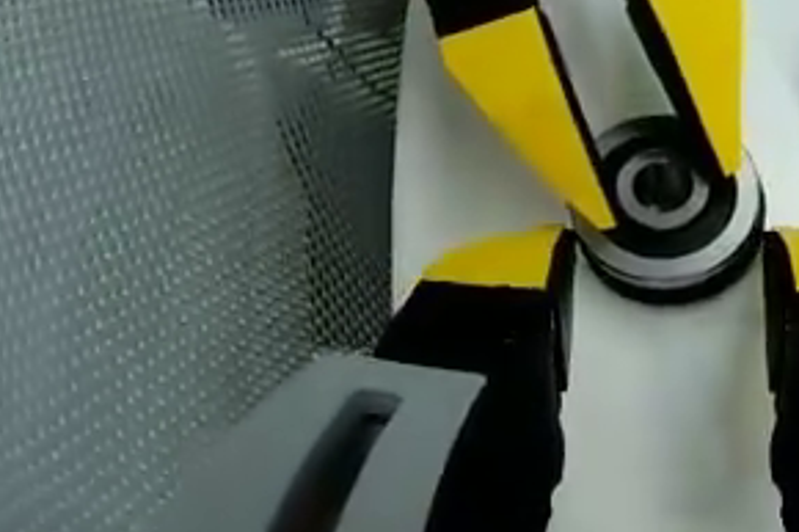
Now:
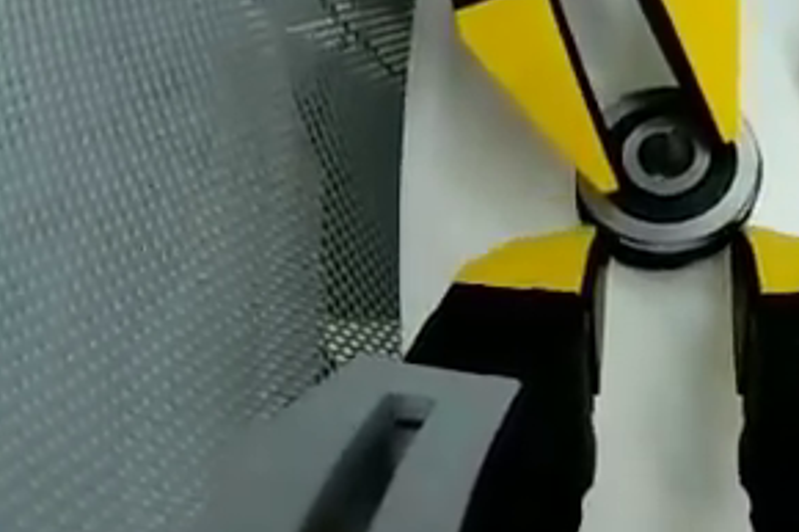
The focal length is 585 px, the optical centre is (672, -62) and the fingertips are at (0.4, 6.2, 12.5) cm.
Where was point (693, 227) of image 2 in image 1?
[693, 262]
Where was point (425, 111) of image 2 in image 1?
[414, 146]
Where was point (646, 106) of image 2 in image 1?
[641, 135]
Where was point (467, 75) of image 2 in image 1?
[454, 108]
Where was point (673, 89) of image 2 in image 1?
[671, 118]
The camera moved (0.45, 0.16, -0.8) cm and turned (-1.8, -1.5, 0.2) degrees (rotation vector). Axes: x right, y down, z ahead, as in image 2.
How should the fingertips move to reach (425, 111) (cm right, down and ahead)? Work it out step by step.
Match in image 1: (414, 146)
Lens distortion: too large to triangulate
Estimated depth ≈ 15.3 cm
Right of the camera ≈ -7.1 cm
Down from the camera ≈ 5.0 cm
Offset = (right, down, depth) - fingertips = (-7.1, 5.0, 15.3) - (0.4, 6.2, 12.5) = (-7.5, -1.2, 2.8) cm
Between the fingers? no
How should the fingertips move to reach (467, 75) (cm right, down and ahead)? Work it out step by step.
Match in image 1: (454, 108)
Lens distortion: too large to triangulate
Estimated depth ≈ 16.2 cm
Right of the camera ≈ -6.1 cm
Down from the camera ≈ 4.1 cm
Offset = (right, down, depth) - fingertips = (-6.1, 4.1, 16.2) - (0.4, 6.2, 12.5) = (-6.5, -2.1, 3.7) cm
Between the fingers? no
